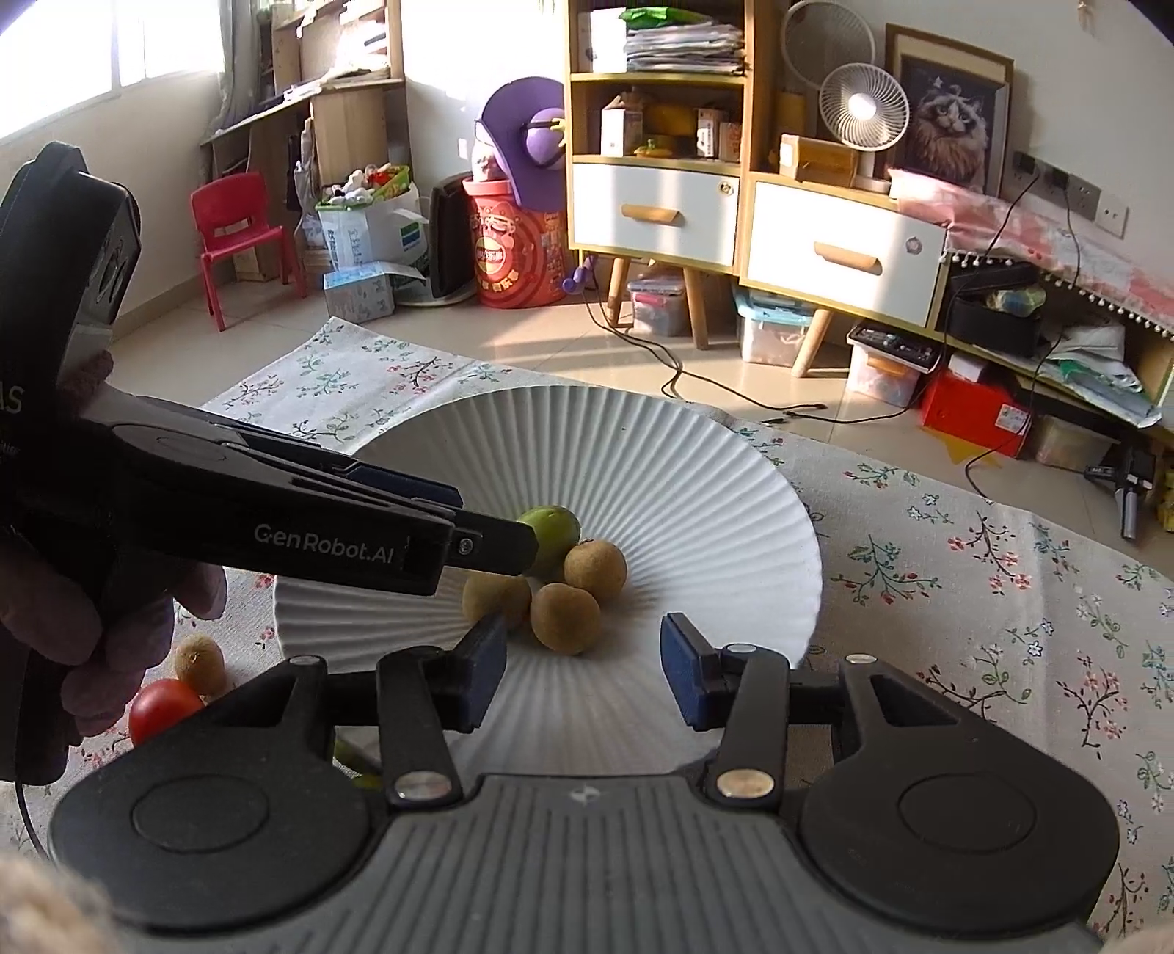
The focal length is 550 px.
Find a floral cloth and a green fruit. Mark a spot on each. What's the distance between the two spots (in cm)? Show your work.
Floral cloth: at (1025, 621), depth ≈ 19.0 cm
Green fruit: at (556, 528), depth ≈ 21.7 cm
Difference across the image ≈ 22.4 cm
Depth difference = 21.7 − 19.0 = 2.7 cm
Distance = √(difference across the image² + depth difference²) = √(22.4² + 2.7²) = 22.6 cm
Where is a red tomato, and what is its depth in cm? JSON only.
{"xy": [161, 704], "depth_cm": 14.8}
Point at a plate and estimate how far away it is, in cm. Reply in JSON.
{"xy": [715, 534], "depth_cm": 21.8}
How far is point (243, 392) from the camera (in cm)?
38.3
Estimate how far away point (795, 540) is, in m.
0.195
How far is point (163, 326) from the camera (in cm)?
155.1
